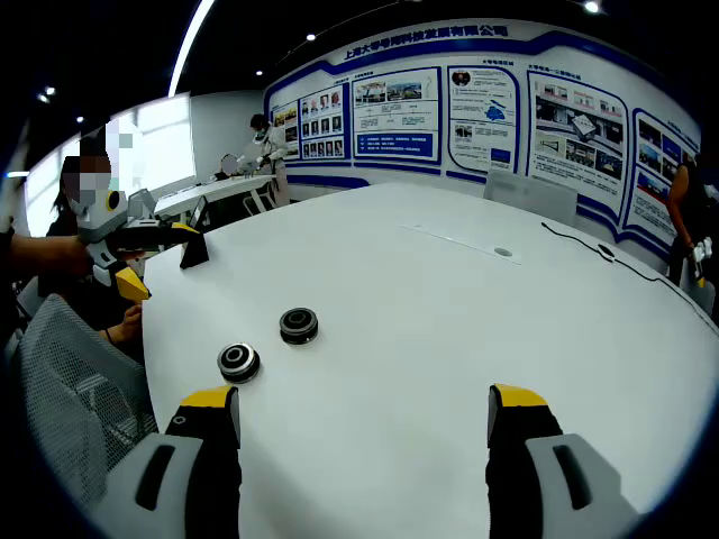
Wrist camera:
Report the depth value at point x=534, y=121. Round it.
124cm

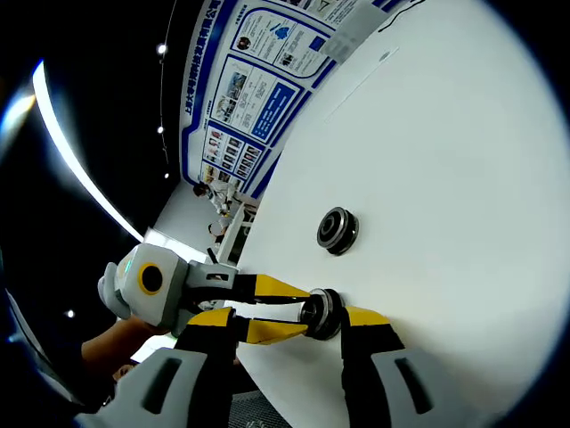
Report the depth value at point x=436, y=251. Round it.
8cm

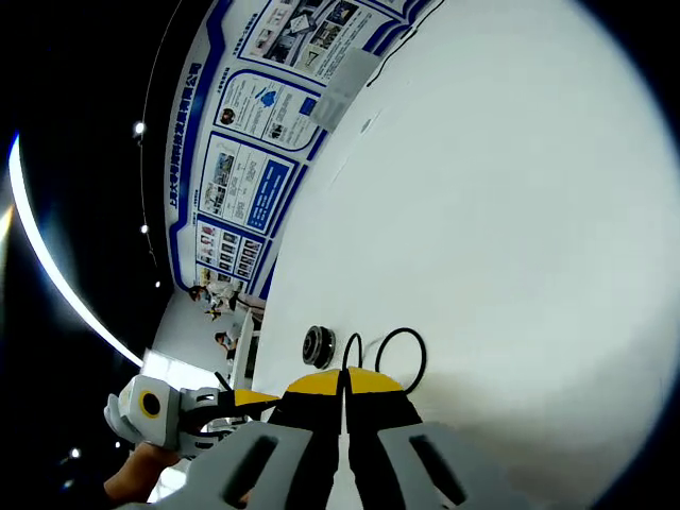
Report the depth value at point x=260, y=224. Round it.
276cm

